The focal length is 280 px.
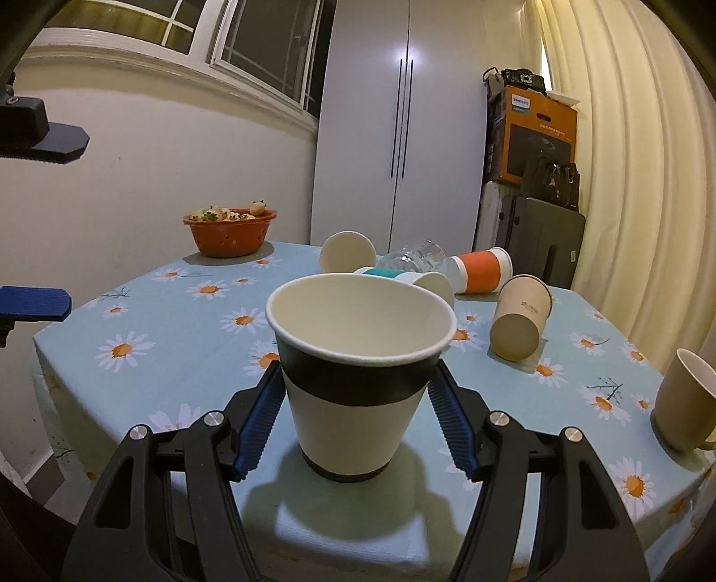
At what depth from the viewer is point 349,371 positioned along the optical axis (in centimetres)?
7.8

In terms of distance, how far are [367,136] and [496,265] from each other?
1413 millimetres

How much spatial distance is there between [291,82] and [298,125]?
10.58 inches

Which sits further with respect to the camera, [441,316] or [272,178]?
[272,178]

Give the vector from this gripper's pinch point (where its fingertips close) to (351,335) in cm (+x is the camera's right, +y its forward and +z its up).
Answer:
(-0.3, 1.1, 1.7)

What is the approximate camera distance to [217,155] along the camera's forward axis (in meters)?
0.771

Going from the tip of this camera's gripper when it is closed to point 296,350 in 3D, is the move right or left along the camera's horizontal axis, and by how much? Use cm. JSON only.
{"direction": "left", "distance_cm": 1.9}

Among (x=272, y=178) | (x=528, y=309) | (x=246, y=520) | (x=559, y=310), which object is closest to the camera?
(x=246, y=520)

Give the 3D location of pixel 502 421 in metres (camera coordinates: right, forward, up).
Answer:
(0.046, 0.070, -0.039)

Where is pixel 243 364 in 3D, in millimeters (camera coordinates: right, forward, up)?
(-89, 202, -53)

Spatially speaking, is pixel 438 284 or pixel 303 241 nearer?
pixel 438 284

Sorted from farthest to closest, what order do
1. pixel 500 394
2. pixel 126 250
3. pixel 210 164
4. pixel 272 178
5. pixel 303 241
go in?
pixel 303 241 > pixel 272 178 > pixel 210 164 > pixel 126 250 > pixel 500 394

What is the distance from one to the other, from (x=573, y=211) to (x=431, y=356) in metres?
1.305

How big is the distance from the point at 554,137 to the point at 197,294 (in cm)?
159.6

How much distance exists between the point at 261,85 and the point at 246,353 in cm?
114.7

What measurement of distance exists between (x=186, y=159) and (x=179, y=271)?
1.686ft

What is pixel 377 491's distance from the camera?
0.377ft

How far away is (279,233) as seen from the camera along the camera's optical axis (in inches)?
54.51

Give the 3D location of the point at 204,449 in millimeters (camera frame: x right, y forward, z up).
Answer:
(-41, 59, -42)

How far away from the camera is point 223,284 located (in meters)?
0.348

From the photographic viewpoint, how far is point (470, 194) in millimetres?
1439

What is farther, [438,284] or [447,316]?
[438,284]

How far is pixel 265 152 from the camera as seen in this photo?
1.063 metres

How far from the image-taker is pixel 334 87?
52.71 inches

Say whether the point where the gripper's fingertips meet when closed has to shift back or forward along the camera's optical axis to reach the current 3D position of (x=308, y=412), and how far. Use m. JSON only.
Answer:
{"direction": "back", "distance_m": 0.032}

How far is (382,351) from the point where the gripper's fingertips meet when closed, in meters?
0.018

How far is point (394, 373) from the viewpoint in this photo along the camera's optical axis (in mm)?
80
